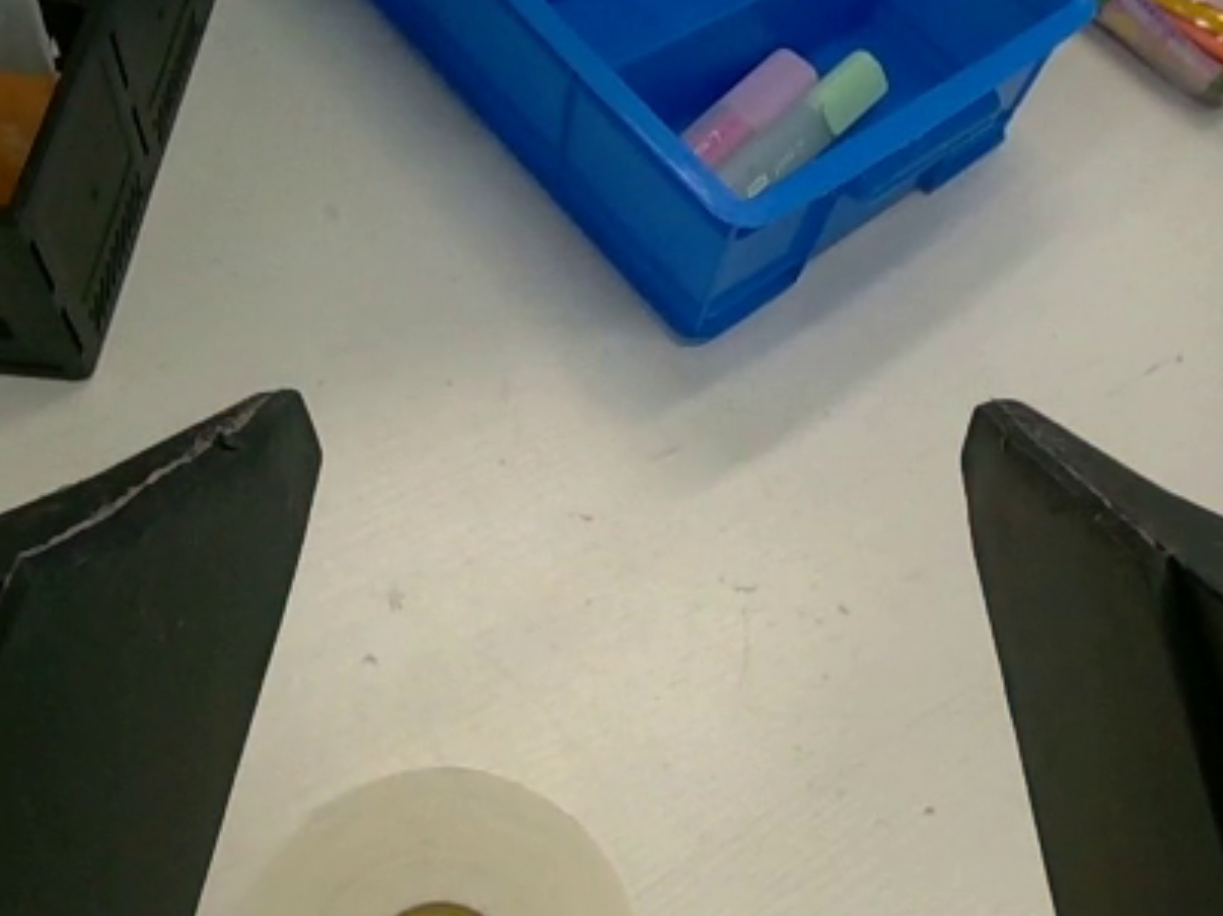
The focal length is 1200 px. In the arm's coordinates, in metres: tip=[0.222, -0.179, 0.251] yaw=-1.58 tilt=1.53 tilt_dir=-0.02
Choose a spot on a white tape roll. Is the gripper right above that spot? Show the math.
White tape roll: pixel (439, 838)
Spot straight below the gripper: (497, 833)
Gap right in the picture ≈ -0.016 m
Gap up in the picture ≈ -0.001 m
Picture right, in the arm's axes = (cos(yaw), sin(yaw)) = (cos(-1.58), sin(-1.58)) = (-0.009, -1.000)
Picture up, in the arm's axes = (-sin(yaw), cos(yaw)) = (1.000, -0.009)
Move = gap right * picture right + gap up * picture up = -0.016 * (-0.009, -1.000) + (-0.001) * (1.000, -0.009) = (-0.001, 0.016) m
New position = tip + move = (0.222, -0.179) + (-0.001, 0.016) = (0.221, -0.163) m
Distance to move = sqrt((-0.001)^2 + 0.016^2) = 0.016 m
Lined up (within 0.02 m)? 0.016 < 0.02, so yes
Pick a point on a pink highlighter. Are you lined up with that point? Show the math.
Pink highlighter: pixel (783, 77)
Spot straight below the gripper: (497, 833)
Gap right in the picture ≈ 0.086 m
Gap up in the picture ≈ 0.287 m
Picture right, in the arm's axes = (cos(yaw), sin(yaw)) = (cos(-1.58), sin(-1.58)) = (-0.009, -1.000)
Picture up, in the arm's axes = (-sin(yaw), cos(yaw)) = (1.000, -0.009)
Move = gap right * picture right + gap up * picture up = 0.086 * (-0.009, -1.000) + 0.287 * (1.000, -0.009) = (0.286, -0.089) m
New position = tip + move = (0.222, -0.179) + (0.286, -0.089) = (0.508, -0.268) m
Distance to move = sqrt(0.286^2 + (-0.089)^2) = 0.300 m
Lined up (within 0.02 m)? 0.300 >= 0.02, so no
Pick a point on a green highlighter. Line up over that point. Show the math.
Green highlighter: pixel (853, 86)
Spot straight below the gripper: (497, 833)
Gap right in the picture ≈ 0.115 m
Gap up in the picture ≈ 0.284 m
Picture right, in the arm's axes = (cos(yaw), sin(yaw)) = (cos(-1.58), sin(-1.58)) = (-0.009, -1.000)
Picture up, in the arm's axes = (-sin(yaw), cos(yaw)) = (1.000, -0.009)
Move = gap right * picture right + gap up * picture up = 0.115 * (-0.009, -1.000) + 0.284 * (1.000, -0.009) = (0.283, -0.118) m
New position = tip + move = (0.222, -0.179) + (0.283, -0.118) = (0.505, -0.297) m
Distance to move = sqrt(0.283^2 + (-0.118)^2) = 0.307 m
Lined up before moving (within 0.02 m)? 0.307 >= 0.02, so no
